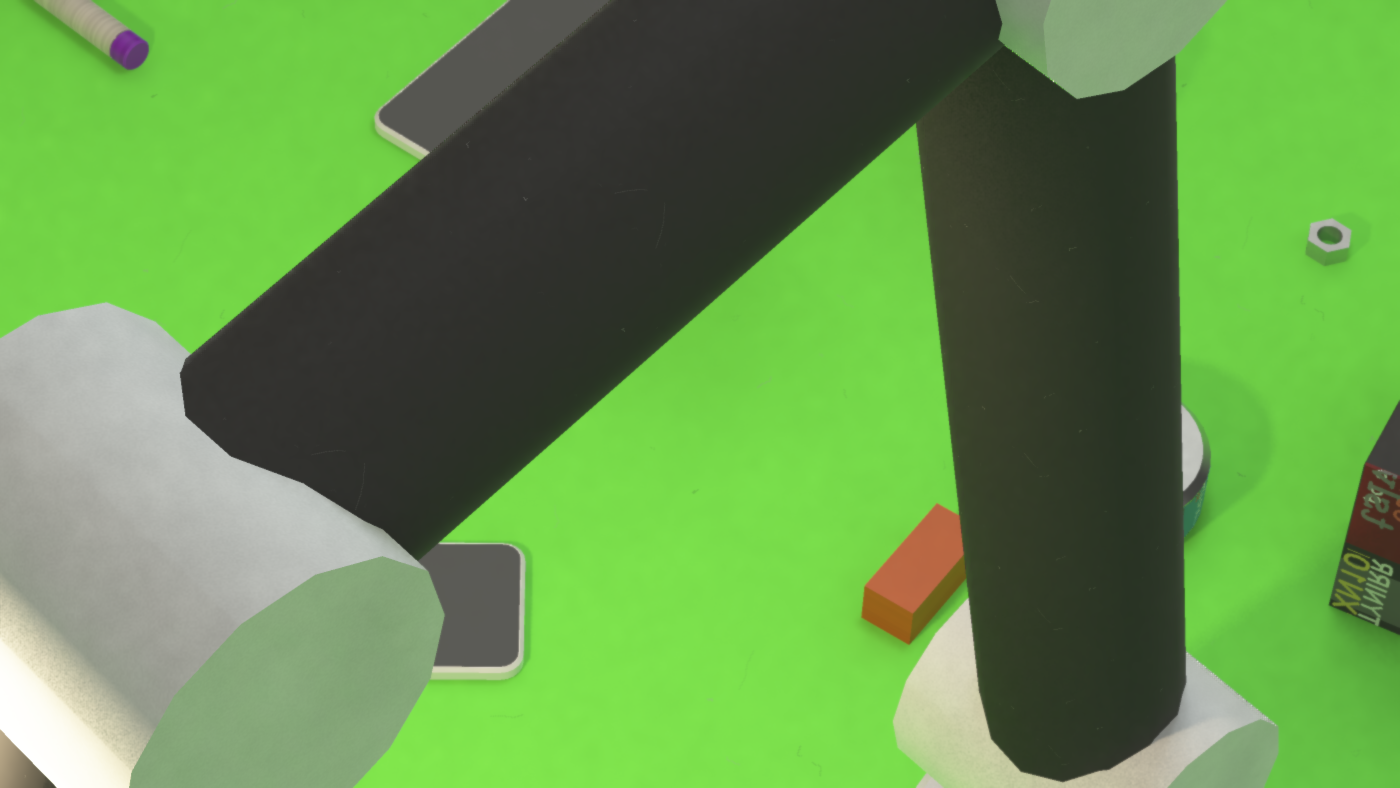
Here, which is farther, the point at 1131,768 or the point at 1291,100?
the point at 1291,100

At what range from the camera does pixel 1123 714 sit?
1.426 meters

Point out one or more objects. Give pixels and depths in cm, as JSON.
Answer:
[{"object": "nut", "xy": [1328, 234], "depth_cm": 184.3}]

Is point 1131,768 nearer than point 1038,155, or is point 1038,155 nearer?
point 1038,155

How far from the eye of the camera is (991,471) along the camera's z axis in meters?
1.294

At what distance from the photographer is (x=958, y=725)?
1.491 m

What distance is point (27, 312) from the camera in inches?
70.55

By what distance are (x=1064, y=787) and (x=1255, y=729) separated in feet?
0.256

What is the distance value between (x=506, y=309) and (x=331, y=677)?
0.102 meters

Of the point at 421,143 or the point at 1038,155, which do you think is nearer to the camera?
the point at 1038,155

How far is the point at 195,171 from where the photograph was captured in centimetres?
185.3

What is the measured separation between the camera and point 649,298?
3.284ft

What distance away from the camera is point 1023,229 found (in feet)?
3.815

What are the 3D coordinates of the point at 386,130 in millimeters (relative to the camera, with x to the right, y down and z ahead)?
(-150, -126, 1865)

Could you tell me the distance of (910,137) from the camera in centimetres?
188.2

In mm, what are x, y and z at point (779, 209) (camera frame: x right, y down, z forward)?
(21, -48, 1017)

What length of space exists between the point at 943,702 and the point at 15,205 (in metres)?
0.576

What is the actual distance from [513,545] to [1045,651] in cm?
38.1
